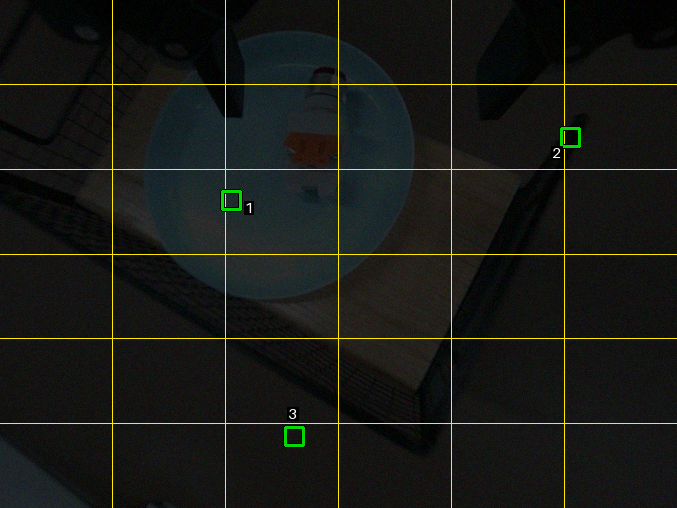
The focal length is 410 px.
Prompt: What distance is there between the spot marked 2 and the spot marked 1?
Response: Approx. 20.5 cm

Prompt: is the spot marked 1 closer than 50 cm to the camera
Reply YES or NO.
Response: YES

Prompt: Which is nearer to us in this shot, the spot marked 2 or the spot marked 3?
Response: The spot marked 2

